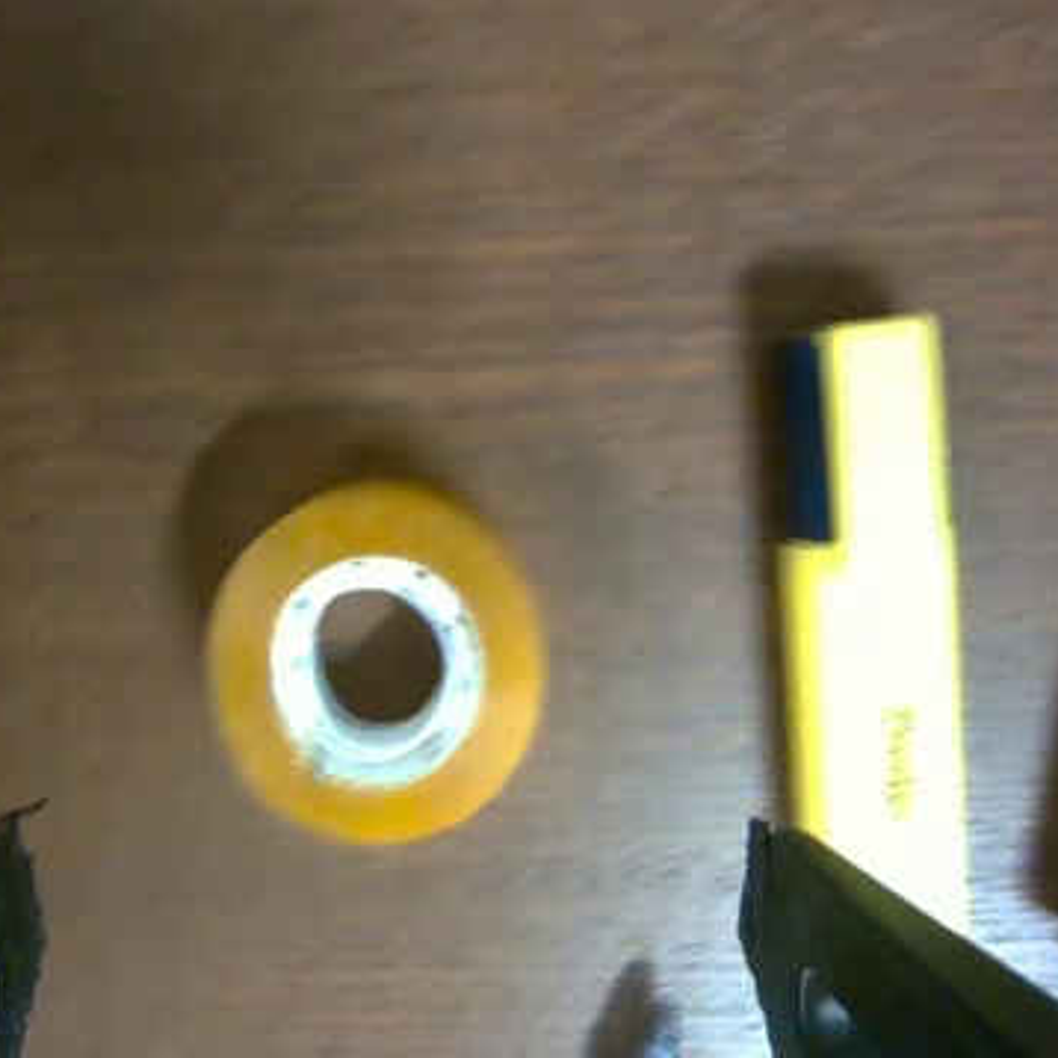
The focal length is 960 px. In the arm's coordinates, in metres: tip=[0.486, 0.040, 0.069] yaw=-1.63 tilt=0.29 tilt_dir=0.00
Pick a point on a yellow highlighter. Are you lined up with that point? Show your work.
Yellow highlighter: at (864, 560)
Going straight down, the gripper lands at: (407, 657)
Offset right in the image ≈ 0.071 m
Offset up in the image ≈ 0.022 m
Image right, in the arm's axes = (cos(yaw), sin(yaw)) = (cos(-1.63), sin(-1.63)) = (-0.059, -0.998)
Image up, in the arm's axes = (-sin(yaw), cos(yaw)) = (0.998, -0.059)
Move = offset right × image right + offset up × image up = 0.071 × (-0.059, -0.998) + 0.022 × (0.998, -0.059) = (0.018, -0.072) m
Target = tip + move = (0.486, 0.040) + (0.018, -0.072) = (0.504, -0.032) m
Distance to move = √(0.018² + (-0.072)²) = 0.074 m
Lined up (within 0.02 m)? 0.074 ≥ 0.02, so no
